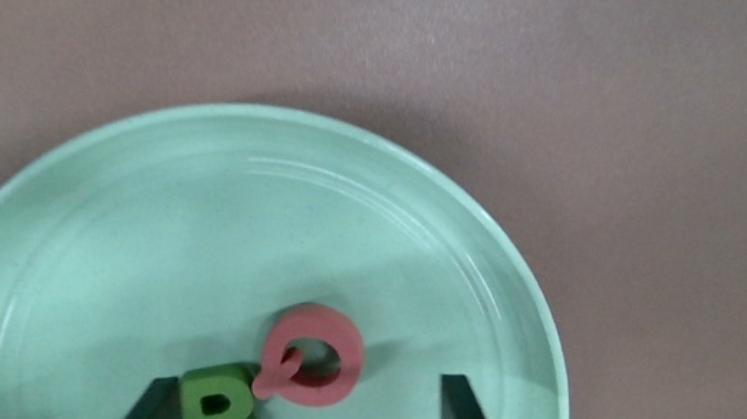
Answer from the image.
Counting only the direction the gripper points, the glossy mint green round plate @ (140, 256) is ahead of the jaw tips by 1.5 centimeters.
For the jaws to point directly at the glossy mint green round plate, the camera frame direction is up.
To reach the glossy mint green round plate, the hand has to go left.
